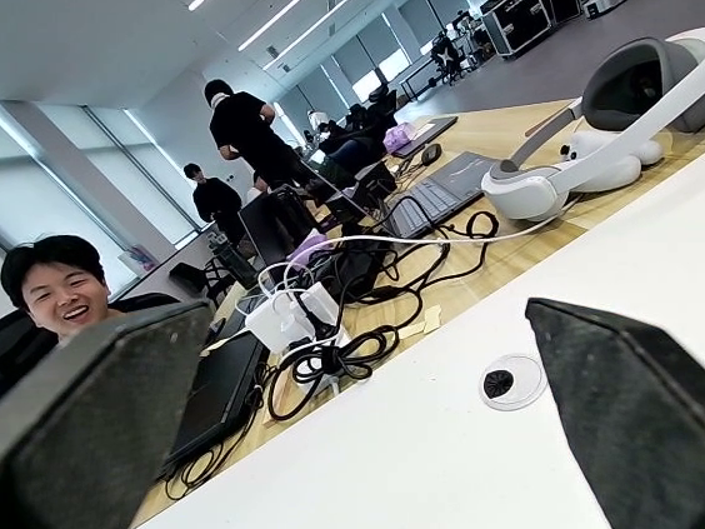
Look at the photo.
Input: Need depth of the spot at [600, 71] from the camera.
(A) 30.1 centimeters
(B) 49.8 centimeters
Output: (B) 49.8 centimeters
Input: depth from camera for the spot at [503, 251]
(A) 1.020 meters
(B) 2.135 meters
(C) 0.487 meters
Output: (C) 0.487 meters
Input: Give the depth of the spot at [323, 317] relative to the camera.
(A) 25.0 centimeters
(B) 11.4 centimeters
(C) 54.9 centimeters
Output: (C) 54.9 centimeters
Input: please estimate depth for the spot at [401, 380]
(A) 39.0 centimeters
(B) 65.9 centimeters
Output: (A) 39.0 centimeters
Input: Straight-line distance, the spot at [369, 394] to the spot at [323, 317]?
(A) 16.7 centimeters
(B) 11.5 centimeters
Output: (A) 16.7 centimeters
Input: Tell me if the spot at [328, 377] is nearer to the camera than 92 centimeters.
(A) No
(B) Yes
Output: (B) Yes
